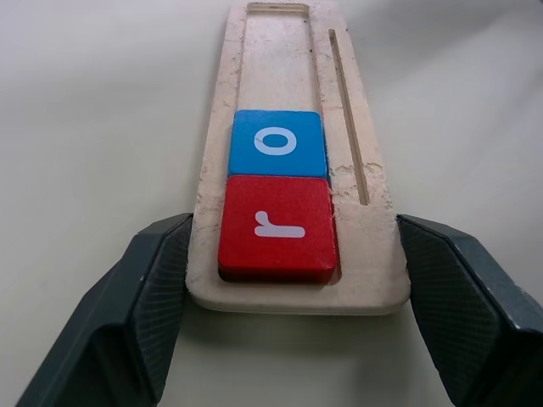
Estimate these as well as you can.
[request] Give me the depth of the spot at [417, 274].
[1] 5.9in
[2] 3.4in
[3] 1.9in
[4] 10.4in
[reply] 2
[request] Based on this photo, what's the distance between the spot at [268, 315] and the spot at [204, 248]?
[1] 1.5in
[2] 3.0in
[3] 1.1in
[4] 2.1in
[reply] 3
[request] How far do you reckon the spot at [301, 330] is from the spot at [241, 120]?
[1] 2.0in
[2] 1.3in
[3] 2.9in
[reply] 3
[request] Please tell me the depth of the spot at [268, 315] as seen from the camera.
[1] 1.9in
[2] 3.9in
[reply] 2
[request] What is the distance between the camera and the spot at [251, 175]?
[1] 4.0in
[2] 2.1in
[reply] 1
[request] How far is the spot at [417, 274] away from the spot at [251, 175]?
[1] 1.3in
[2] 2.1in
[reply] 2
